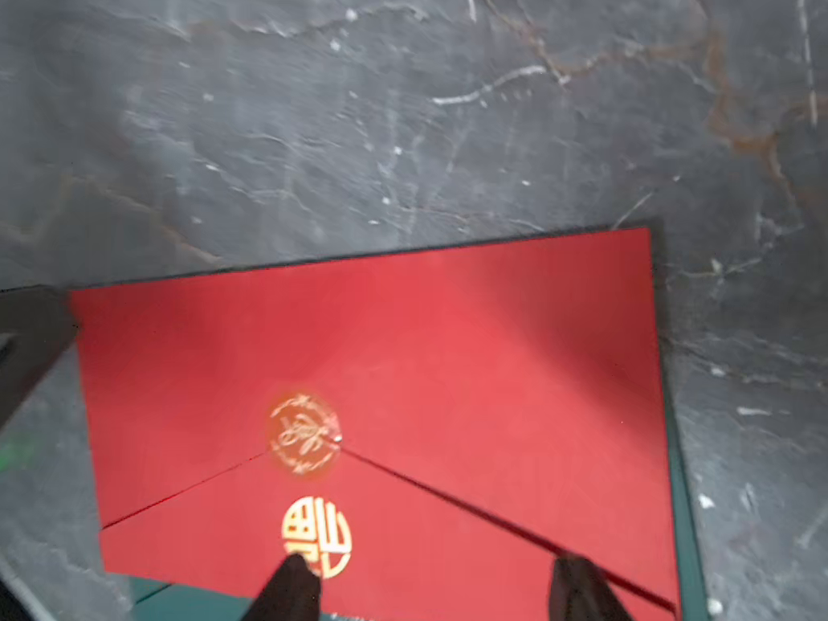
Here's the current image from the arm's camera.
**If the arm must stay on the far side of the red envelope @ (403,415) from the green envelope @ (184,616), which side of the red envelope @ (403,415) should it be on, right or left?**
Right.

**To set a cup at the far left of the pair in the image, next to which object should it go, the green envelope @ (184,616) or the red envelope @ (403,415)?**
The green envelope.

**Which word should go in the gap of 'in real life, the orange round seal is ___ than the red envelope @ (403,415)', bigger or smaller?**
Smaller.

**Which one would be too big for the other's tight-fitting case, the orange round seal or the red envelope @ (403,415)?**
The red envelope.

